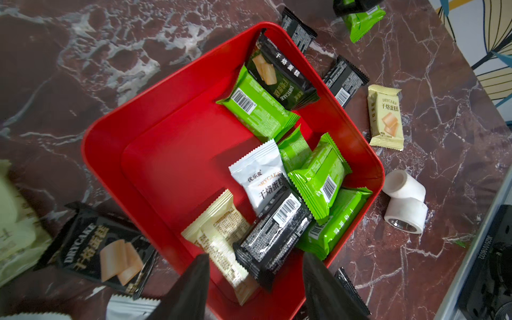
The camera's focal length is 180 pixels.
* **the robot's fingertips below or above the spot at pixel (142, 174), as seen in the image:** below
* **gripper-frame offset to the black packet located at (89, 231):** 0.127 m to the left, 0.020 m down, 0.037 m forward
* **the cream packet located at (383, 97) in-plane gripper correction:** 0.180 m to the right, 0.047 m up
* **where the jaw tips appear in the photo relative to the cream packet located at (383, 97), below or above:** below
